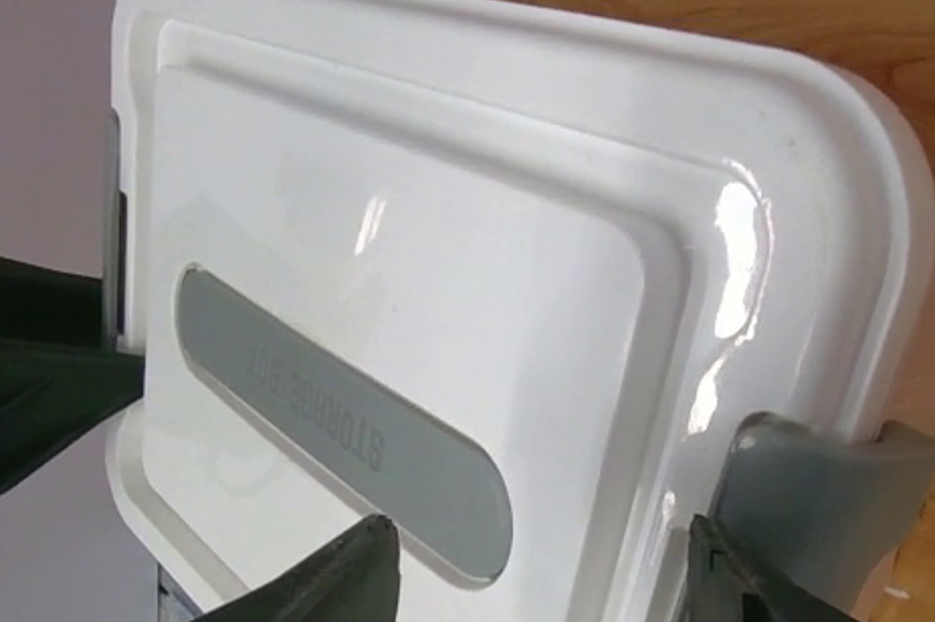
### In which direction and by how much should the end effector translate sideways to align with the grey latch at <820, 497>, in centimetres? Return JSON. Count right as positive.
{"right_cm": 4.5}

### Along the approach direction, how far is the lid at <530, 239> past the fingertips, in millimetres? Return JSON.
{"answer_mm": 55}

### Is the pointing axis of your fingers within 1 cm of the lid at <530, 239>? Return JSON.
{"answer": false}

